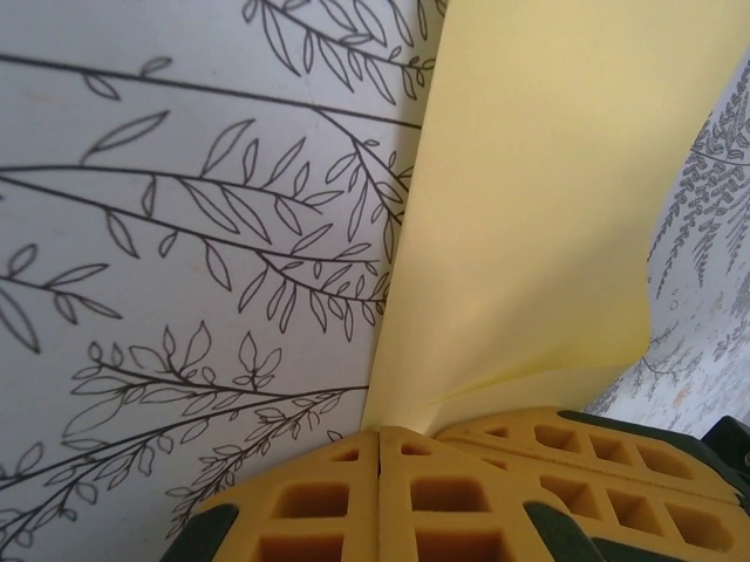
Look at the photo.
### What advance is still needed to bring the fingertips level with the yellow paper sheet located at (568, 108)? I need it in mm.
20 mm.

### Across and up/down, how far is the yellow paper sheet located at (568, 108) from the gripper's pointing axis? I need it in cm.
Right 3.4 cm, then up 6.4 cm.

